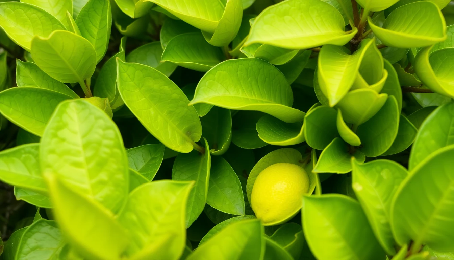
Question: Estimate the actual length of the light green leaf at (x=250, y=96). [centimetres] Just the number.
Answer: 11

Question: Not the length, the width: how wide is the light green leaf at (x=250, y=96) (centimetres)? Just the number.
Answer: 5

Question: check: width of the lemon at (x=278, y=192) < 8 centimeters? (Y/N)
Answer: Y

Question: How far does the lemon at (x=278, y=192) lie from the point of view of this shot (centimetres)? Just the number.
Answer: 43

